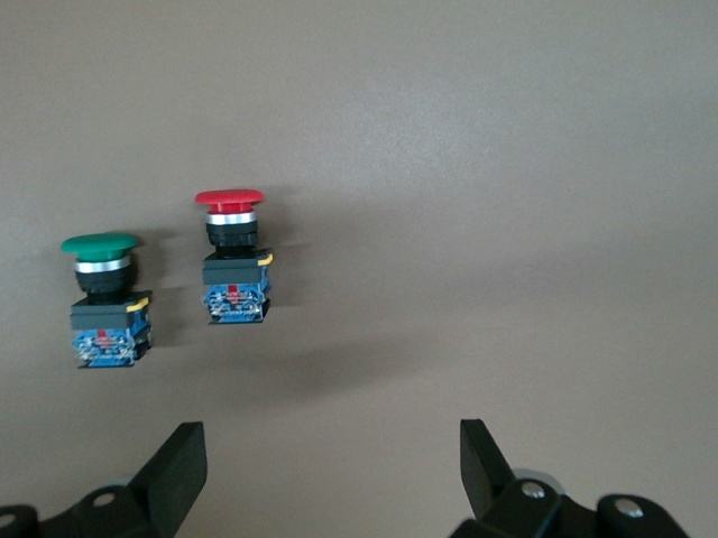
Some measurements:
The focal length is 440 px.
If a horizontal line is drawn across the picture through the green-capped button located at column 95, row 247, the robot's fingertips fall below it.
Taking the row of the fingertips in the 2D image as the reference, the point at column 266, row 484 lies below it.
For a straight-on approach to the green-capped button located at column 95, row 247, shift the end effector 13.9 cm left and 6.3 cm up.
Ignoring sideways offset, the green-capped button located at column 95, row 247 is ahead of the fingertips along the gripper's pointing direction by 8.9 cm.
